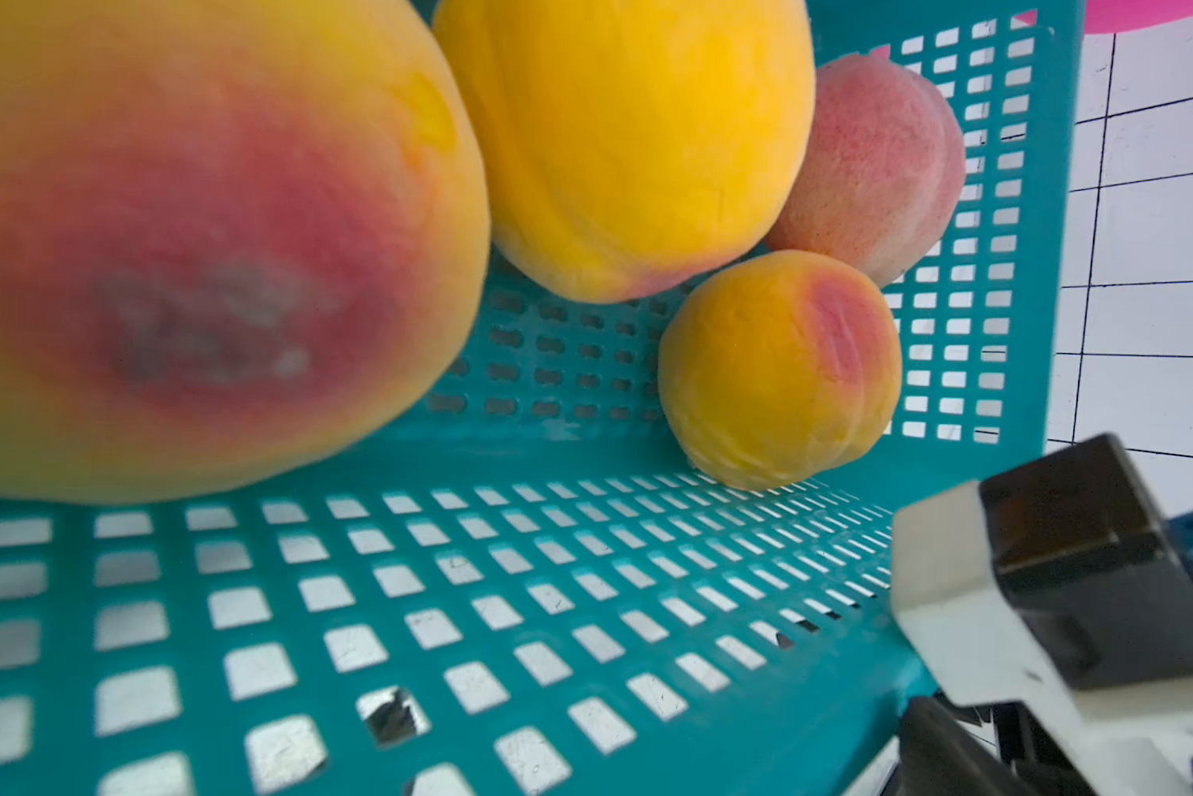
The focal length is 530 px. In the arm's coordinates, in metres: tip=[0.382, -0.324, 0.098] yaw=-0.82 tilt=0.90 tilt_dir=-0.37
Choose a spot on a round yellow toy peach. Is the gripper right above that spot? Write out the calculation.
Round yellow toy peach: pixel (82, 110)
Spot straight below the gripper: (639, 718)
Offset right in the image ≈ -0.061 m
Offset up in the image ≈ 0.084 m
Image right, in the arm's axes = (cos(yaw), sin(yaw)) = (cos(-0.82), sin(-0.82)) = (0.682, -0.731)
Image up, in the arm's axes = (-sin(yaw), cos(yaw)) = (0.731, 0.682)
Move = offset right × image right + offset up × image up = -0.061 × (0.682, -0.731) + 0.084 × (0.731, 0.682) = (0.020, 0.102) m
New position = tip + move = (0.382, -0.324) + (0.020, 0.102) = (0.402, -0.222) m
Length of the move = √(0.020² + 0.102²) = 0.104 m
Lined up (within 0.02 m)? 0.104 ≥ 0.02, so no
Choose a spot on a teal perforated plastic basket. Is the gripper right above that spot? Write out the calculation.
Teal perforated plastic basket: pixel (487, 656)
Spot straight below the gripper: (639, 718)
Offset right in the image ≈ -0.024 m
Offset up in the image ≈ 0.018 m
Image right, in the arm's axes = (cos(yaw), sin(yaw)) = (cos(-0.82), sin(-0.82)) = (0.682, -0.731)
Image up, in the arm's axes = (-sin(yaw), cos(yaw)) = (0.731, 0.682)
Move = offset right × image right + offset up × image up = -0.024 × (0.682, -0.731) + 0.018 × (0.731, 0.682) = (-0.003, 0.030) m
New position = tip + move = (0.382, -0.324) + (-0.003, 0.030) = (0.379, -0.294) m
Length of the move = √((-0.003)² + 0.030²) = 0.030 m
Lined up (within 0.02 m)? 0.030 ≥ 0.02, so no
